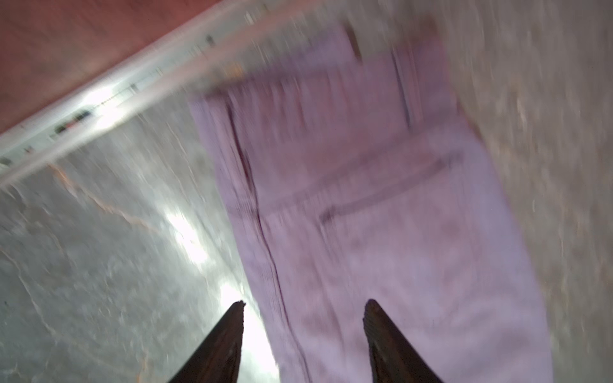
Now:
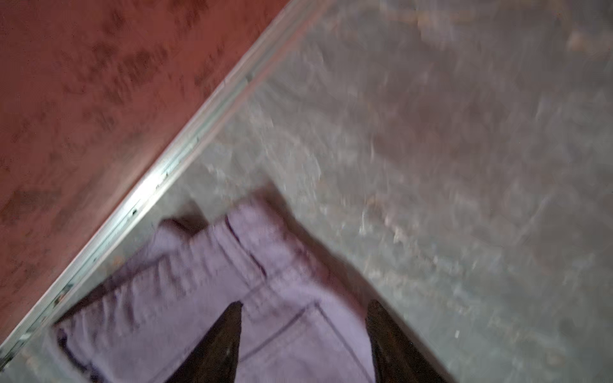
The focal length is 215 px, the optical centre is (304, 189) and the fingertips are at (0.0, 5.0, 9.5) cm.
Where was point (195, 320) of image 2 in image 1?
[359, 140]
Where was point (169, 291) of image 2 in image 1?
[339, 103]
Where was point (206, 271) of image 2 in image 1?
[376, 94]
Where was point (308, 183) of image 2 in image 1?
[470, 48]
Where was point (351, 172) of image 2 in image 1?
[506, 51]
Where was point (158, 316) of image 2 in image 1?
[326, 123]
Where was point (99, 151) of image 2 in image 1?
out of view
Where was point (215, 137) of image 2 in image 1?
out of view
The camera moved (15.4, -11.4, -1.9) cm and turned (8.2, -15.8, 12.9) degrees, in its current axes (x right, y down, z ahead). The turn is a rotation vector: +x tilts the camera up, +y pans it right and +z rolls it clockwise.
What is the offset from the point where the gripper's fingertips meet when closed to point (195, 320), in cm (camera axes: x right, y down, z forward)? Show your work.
Match in image 1: (359, 140)
Lens distortion: small
Corrected for the turn = (359, 140) rotated by (-8.2, 15.8, -12.9) degrees = (415, 149)
Parallax in x = 415 - 195 = 220 px
Pixels from centre = 415 - 304 = 111 px
Depth = (focal length * move right - pixels from centre * move ahead) / parallax = (215 * 15.4 - 111 * (-1.9)) / 220 = (3311 - (-210.9)) / 220 = 3521.9 / 220 = 16.0 cm
Right of the camera ≈ -8.1 cm
Down from the camera ≈ 9.1 cm
Offset = (right, down, depth) - fingertips = (-8.1, 9.1, 16.0) - (0.0, 5.0, 9.5) = (-8.1, 4.1, 6.5) cm
Between the fingers? no
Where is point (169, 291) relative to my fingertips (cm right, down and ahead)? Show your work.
Match in image 1: (339, 103)
Lens distortion: small
Corrected for the turn = (339, 103) rotated by (-8.2, 15.8, -12.9) degrees = (382, 120)
Parallax in x = 382 - 169 = 213 px
Pixels from centre = 382 - 304 = 78 px
Depth = (focal length * move right - pixels from centre * move ahead) / parallax = (215 * 15.4 - 78 * (-1.9)) / 213 = (3311 - (-148.2)) / 213 = 3459.2 / 213 = 16.2 cm
Right of the camera ≈ -10.2 cm
Down from the camera ≈ 7.2 cm
Offset = (right, down, depth) - fingertips = (-10.2, 7.2, 16.2) - (0.0, 5.0, 9.5) = (-10.2, 2.2, 6.7) cm
Between the fingers? no
